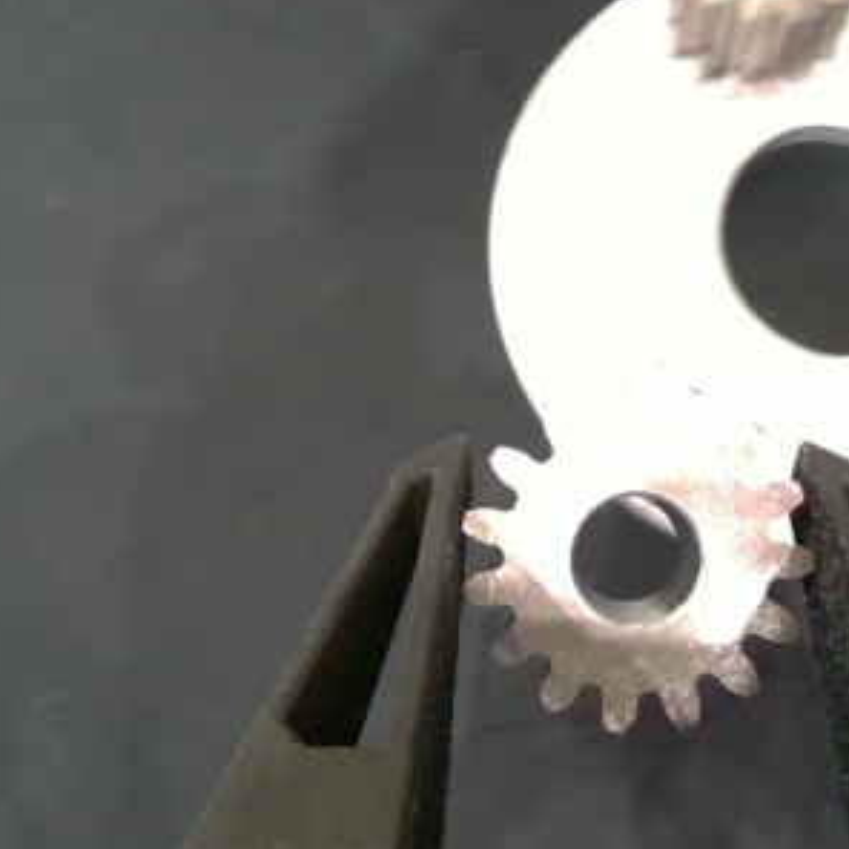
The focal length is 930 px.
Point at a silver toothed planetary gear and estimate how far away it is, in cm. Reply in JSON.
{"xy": [669, 486], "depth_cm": 11.0}
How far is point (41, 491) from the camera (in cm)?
20.0
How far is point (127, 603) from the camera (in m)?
0.197
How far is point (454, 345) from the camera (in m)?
0.204
